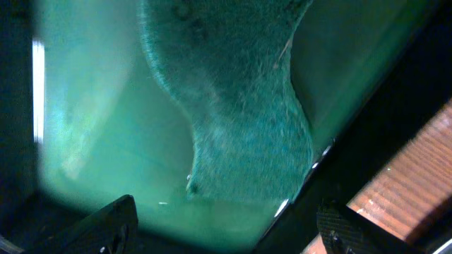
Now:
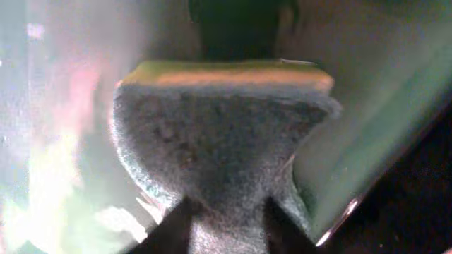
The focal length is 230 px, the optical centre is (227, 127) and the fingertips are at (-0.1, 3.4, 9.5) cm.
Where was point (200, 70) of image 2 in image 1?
out of view
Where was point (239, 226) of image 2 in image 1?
[243, 113]
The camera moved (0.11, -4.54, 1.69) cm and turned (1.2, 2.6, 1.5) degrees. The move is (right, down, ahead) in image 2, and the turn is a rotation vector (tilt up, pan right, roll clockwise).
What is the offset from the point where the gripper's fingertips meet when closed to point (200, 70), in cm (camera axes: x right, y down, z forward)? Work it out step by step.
Match in image 1: out of view, so can't triangulate
Depth by eye ≈ 7.9 cm
Right of the camera = (x - centre x) · depth / focal length = (200 - 227) · 7.9 / 230 = -0.9 cm
Down from the camera = (y - centre y) · depth / focal length = (70 - 127) · 7.9 / 230 = -2.0 cm
From the fingertips = (right, down, depth) - fingertips = (-0.9, -2.0, 7.9) - (-0.1, 3.4, 9.5) = (-0.8, -5.4, -1.6) cm
Between the fingers? no
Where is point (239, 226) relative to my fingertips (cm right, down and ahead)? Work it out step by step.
Match in image 1: (243, 113)
Lens distortion: small
Without the rotation = (243, 113) rotated by (-1.2, -2.6, -1.5) degrees = (232, 118)
Parallax in y = 118 - 226 = -108 px
Pixels from centre = 118 - 127 = -9 px
Depth = (focal length · move down - pixels from centre · move ahead) / parallax = (230 · (-4.54) - (-9) · 1.69) / (-108) = (-1044.2 - (-15.21)) / (-108) = -1028.99 / (-108) = 9.5 cm
Right of the camera = (x - centre x) · depth / focal length = (239 - 227) · 9.5 / 230 = 0.5 cm
Down from the camera = (y - centre y) · depth / focal length = (226 - 127) · 9.5 / 230 = 4.1 cm
From the fingertips = (right, down, depth) - fingertips = (0.5, 4.1, 9.5) - (-0.1, 3.4, 9.5) = (0.6, 0.7, 0.0) cm
Between the fingers? yes
